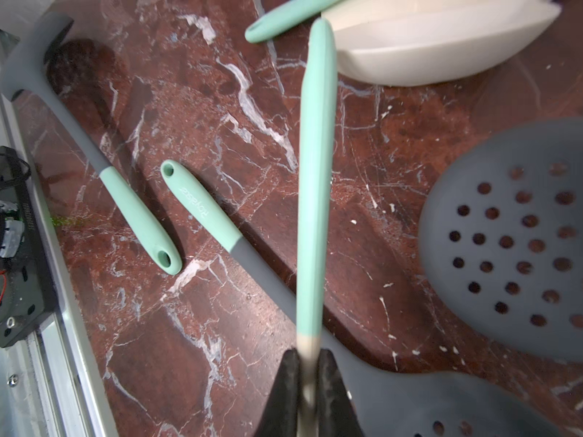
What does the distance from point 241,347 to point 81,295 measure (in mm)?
169

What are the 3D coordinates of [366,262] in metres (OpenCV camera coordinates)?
(0.048, 0.026, 0.155)

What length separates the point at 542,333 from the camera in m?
0.10

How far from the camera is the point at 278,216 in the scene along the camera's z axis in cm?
18.0

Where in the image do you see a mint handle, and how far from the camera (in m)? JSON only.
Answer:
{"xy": [316, 170], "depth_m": 0.078}

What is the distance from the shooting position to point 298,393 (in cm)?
8.1

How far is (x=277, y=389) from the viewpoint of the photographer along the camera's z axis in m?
0.07

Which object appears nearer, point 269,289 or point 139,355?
point 269,289

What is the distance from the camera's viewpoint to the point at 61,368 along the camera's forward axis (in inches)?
9.03

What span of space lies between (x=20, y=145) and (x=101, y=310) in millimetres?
227

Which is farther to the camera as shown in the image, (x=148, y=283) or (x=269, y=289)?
(x=148, y=283)

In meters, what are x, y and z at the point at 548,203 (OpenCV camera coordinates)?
(0.107, -0.006, 0.096)

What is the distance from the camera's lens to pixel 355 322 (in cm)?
15.2

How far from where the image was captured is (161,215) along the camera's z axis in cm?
21.8

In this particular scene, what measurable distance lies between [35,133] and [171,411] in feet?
1.05

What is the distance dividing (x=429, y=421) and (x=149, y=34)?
1.224ft

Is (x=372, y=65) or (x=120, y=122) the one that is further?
(x=120, y=122)

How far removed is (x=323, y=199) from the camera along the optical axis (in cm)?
7.8
